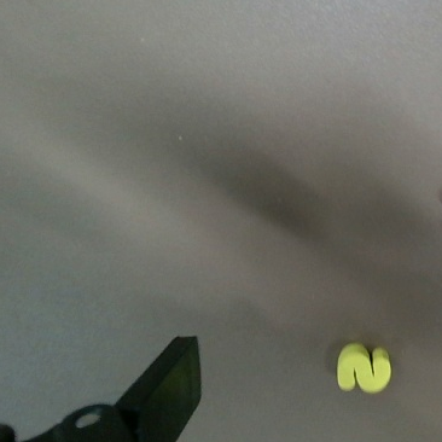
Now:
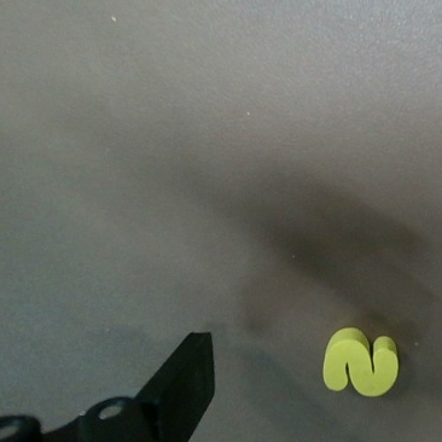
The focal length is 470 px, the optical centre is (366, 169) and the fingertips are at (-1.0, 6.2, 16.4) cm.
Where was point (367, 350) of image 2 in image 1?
[368, 359]
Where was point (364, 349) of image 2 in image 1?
[365, 358]
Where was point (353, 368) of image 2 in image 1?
[358, 373]
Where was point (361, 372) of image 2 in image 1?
[365, 375]
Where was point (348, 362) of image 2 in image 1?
[355, 368]
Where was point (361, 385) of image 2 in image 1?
[365, 385]
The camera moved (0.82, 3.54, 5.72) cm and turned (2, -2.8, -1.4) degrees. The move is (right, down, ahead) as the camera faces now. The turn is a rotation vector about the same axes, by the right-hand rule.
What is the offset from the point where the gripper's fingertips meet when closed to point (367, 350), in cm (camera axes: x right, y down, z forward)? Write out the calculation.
Same point in image 1: (368, 359)
Lens distortion: small
With the camera's turn undone = (368, 359) rotated by (-2, 2.8, 1.4) degrees = (386, 379)
Parallax in y = 379 − 350 = 29 px
Pixels from centre = 379 − 169 = 210 px
Depth = (focal length × move down − pixels from centre × move ahead) / parallax = (470 × 3.54 − 210 × 5.72) / 29 = (1663.8 − 1201.2) / 29 = 462.6 / 29 = 16.0 cm
Right of the camera = (x − centre x) × depth / focal length = (367 − 366) × 16.0 / 470 = 0.0 cm
Down from the camera = (y − centre y) × depth / focal length = (350 − 169) × 16.0 / 470 = 6.2 cm
From the fingertips = (right, down, depth) − fingertips = (0.0, 6.2, 16.0) − (-1.0, 6.2, 16.4) = (1.0, 0.0, -0.4) cm
Between the fingers? yes
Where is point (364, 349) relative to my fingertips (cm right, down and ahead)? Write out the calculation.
Same point in image 1: (365, 358)
Lens distortion: small
With the camera's turn undone = (365, 358) rotated by (-2, 2.8, 1.4) degrees = (383, 378)
Parallax in y = 378 − 349 = 29 px
Pixels from centre = 378 − 169 = 209 px
Depth = (focal length × move down − pixels from centre × move ahead) / parallax = (470 × 3.54 − 209 × 5.72) / 29 = (1663.8 − 1195.48) / 29 = 468.32 / 29 = 16.1 cm
Right of the camera = (x − centre x) × depth / focal length = (364 − 366) × 16.1 / 470 = -0.1 cm
Down from the camera = (y − centre y) × depth / focal length = (349 − 169) × 16.1 / 470 = 6.2 cm
From the fingertips = (right, down, depth) − fingertips = (-0.1, 6.2, 16.1) − (-1.0, 6.2, 16.4) = (0.9, 0.0, -0.3) cm
Between the fingers? yes
